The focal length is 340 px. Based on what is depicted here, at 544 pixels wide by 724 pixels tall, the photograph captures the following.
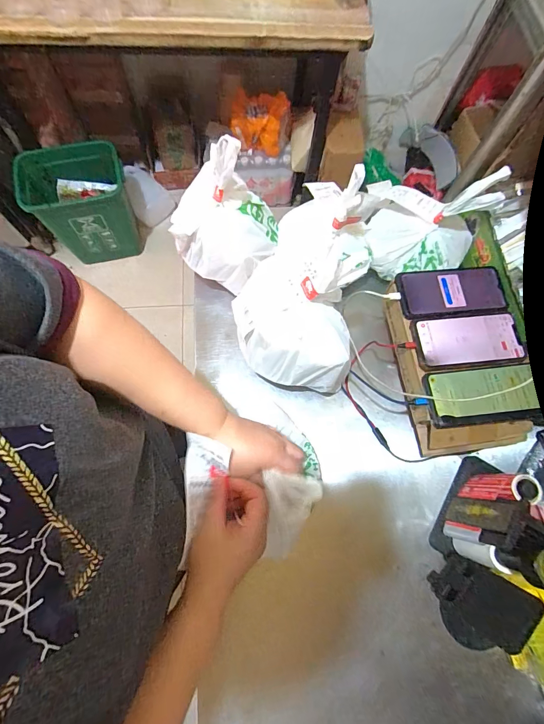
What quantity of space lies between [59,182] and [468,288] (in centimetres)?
147.4

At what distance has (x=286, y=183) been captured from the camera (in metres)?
1.39

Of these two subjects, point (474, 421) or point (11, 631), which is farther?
point (474, 421)

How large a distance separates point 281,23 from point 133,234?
0.86 meters

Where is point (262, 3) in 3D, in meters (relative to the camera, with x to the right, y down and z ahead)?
(-0.025, -0.949, 0.910)

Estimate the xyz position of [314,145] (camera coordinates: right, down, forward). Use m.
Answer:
(0.161, -0.815, 1.294)

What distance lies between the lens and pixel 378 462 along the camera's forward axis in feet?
1.80

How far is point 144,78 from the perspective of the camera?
4.442 feet

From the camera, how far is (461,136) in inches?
58.55

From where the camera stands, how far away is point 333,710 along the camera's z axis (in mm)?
444

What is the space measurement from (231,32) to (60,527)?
115.6cm

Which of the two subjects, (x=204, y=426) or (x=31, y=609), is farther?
(x=204, y=426)

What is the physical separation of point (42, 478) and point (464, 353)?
505 millimetres

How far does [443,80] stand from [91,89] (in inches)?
52.03

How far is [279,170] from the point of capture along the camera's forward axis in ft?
4.47

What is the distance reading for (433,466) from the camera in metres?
0.54

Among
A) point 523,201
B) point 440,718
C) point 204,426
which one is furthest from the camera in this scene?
point 523,201

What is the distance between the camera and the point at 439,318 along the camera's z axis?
50.5 cm

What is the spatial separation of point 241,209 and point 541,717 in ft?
2.59

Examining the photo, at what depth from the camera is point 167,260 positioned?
5.259 ft

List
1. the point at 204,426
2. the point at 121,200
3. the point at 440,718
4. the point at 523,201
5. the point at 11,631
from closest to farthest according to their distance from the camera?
1. the point at 11,631
2. the point at 204,426
3. the point at 440,718
4. the point at 523,201
5. the point at 121,200

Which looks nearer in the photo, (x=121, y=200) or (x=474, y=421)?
(x=474, y=421)

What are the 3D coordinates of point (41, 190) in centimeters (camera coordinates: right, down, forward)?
(-87.7, -65.3, 131.2)
